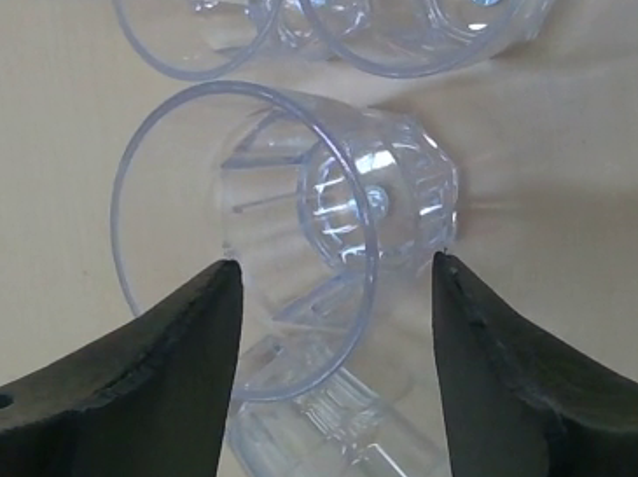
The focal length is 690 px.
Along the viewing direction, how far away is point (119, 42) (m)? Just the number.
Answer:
0.304
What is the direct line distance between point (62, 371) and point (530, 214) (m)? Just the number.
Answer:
0.173
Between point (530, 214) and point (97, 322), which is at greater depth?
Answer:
point (97, 322)
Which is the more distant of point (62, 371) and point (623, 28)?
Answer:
point (623, 28)
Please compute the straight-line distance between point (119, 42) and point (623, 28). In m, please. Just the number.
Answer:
0.209
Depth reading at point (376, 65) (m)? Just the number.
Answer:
0.242
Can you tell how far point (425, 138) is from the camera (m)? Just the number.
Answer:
0.240
